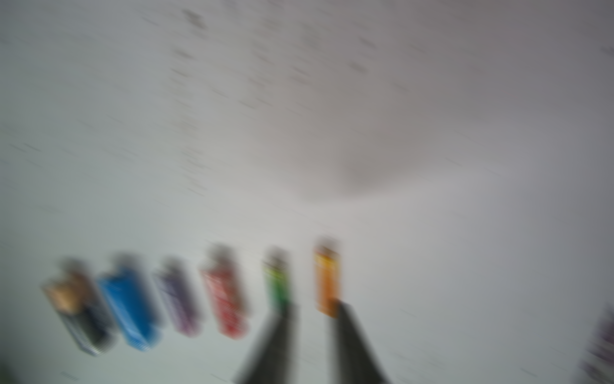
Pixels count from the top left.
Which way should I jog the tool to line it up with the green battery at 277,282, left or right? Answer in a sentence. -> To bring the tool in line with the green battery at 277,282, nudge it left.
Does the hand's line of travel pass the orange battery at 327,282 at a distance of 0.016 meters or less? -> no
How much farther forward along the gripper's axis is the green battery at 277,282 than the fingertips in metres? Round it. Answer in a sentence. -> Counting only the direction the gripper points, the green battery at 277,282 is ahead of the jaw tips by 0.03 meters.
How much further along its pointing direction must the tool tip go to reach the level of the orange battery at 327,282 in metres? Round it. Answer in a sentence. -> Projected onto the approach axis, the distance from the fingertips to the orange battery at 327,282 comes to 0.04 meters.
